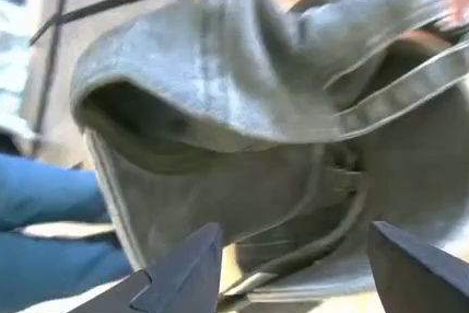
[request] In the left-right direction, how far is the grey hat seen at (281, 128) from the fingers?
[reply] Seen from the wrist camera, the grey hat seen at (281, 128) is offset from the fingertips by 0.5 cm left.
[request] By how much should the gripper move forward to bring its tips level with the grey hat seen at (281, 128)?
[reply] The fingertips would draw even with the grey hat seen at (281, 128) after a forward move of 6.7 cm.
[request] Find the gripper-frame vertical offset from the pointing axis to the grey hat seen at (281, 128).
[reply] On the wrist cam picture, the grey hat seen at (281, 128) is away from where the fingers aim, vertically, by 2.2 cm up.
